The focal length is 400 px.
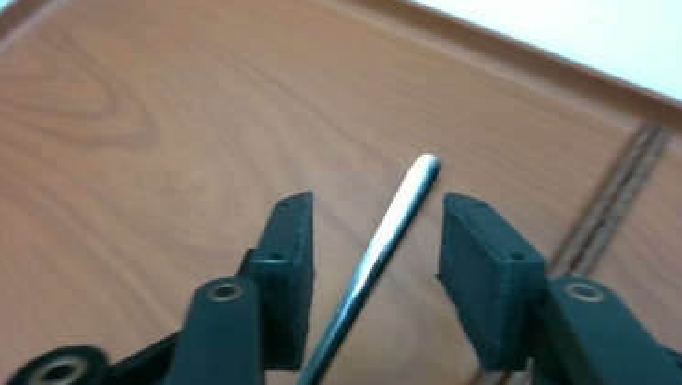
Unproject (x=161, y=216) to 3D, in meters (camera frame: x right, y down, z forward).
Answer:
(-0.077, 0.010, 0.170)

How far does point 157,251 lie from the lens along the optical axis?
16.3 cm

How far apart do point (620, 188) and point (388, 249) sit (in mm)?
86

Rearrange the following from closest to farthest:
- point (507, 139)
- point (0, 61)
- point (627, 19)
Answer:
point (507, 139) < point (627, 19) < point (0, 61)

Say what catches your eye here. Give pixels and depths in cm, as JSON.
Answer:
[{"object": "thin dark strip", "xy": [612, 201], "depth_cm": 14.0}]

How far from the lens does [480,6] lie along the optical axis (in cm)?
19.9

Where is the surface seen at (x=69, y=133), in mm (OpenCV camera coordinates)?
(-137, -30, 202)

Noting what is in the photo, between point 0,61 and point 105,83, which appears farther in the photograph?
point 0,61

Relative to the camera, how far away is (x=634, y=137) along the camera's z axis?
0.15 meters

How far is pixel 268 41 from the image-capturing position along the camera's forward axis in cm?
20.8

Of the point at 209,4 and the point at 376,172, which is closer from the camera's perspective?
the point at 376,172

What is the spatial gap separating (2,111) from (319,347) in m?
0.22

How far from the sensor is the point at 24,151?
0.660ft

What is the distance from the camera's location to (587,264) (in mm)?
132

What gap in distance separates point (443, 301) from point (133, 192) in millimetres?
140

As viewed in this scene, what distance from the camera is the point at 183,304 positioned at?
151 millimetres

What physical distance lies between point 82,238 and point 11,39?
16.2cm

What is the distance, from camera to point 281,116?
0.18m
